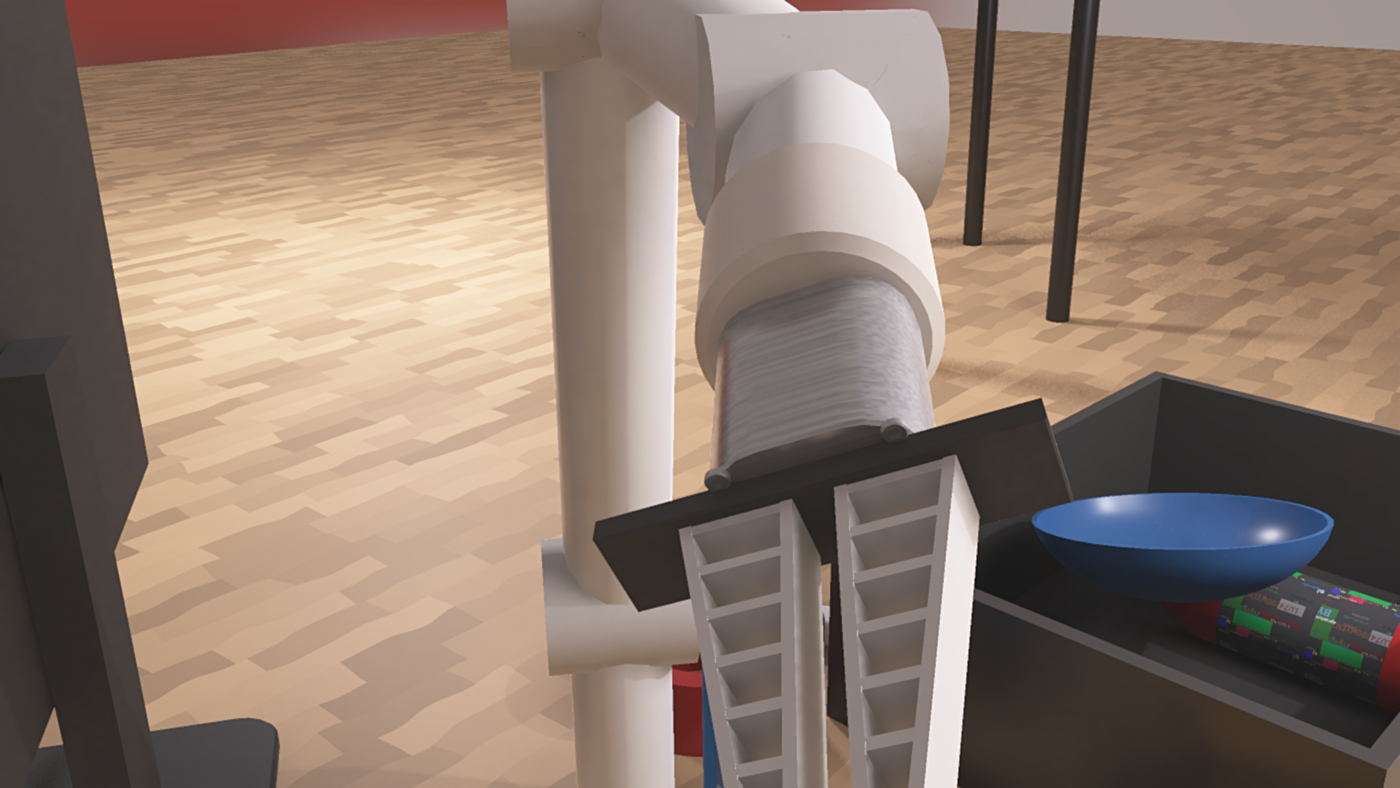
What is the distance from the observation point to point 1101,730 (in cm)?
62.3

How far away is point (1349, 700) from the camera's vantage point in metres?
0.770

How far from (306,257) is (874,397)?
1.735 meters

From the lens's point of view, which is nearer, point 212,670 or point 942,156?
point 942,156

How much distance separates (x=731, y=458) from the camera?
23.0cm

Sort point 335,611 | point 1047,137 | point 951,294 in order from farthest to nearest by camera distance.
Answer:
point 1047,137 → point 951,294 → point 335,611

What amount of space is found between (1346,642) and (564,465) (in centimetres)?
52.1

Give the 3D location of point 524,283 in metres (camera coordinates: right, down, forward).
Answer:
(-0.237, -0.149, 1.694)

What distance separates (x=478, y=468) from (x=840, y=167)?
34.49 inches

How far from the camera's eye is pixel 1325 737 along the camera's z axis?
54.5cm

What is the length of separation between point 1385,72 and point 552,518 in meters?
3.726

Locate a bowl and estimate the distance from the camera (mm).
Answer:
[1183,530], 840 mm

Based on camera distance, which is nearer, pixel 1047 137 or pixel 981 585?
pixel 981 585

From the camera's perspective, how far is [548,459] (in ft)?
3.730

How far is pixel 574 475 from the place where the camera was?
49.3 centimetres

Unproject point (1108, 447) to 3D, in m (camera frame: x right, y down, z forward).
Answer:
(0.305, 0.040, 0.935)

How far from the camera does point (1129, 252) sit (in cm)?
181.2

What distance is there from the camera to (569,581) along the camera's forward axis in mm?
527
